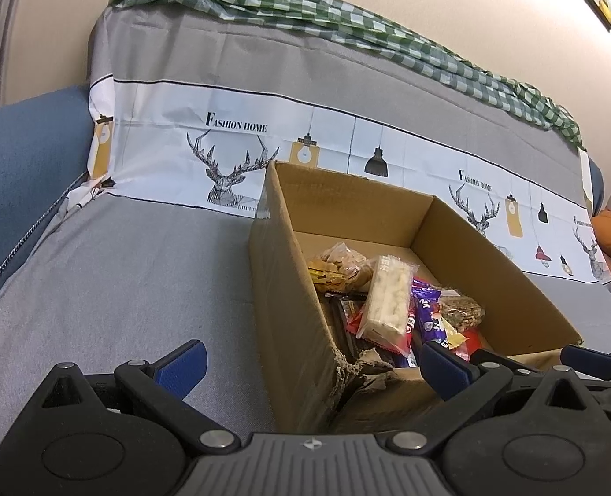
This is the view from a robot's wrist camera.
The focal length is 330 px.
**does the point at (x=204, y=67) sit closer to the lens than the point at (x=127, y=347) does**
Nope.

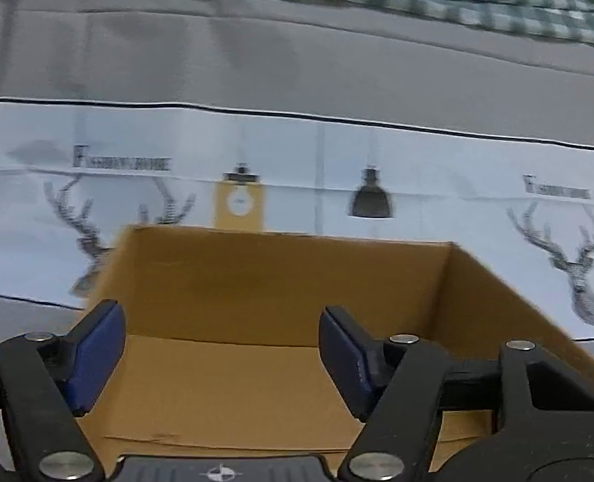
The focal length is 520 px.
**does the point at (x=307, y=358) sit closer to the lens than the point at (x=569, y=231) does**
Yep.

